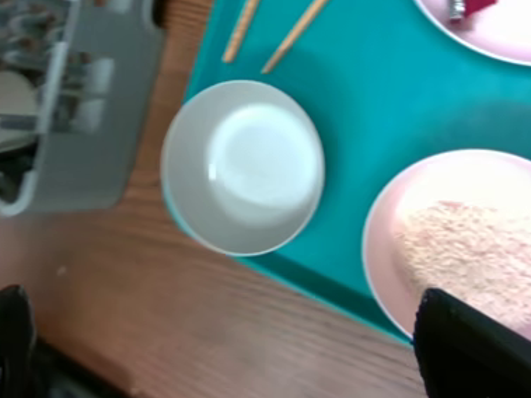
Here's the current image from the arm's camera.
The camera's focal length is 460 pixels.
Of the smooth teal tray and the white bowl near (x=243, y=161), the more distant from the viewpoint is the white bowl.
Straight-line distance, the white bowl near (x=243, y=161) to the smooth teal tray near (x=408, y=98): 5.1 inches.
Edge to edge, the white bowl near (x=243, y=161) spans 4.6 inches.
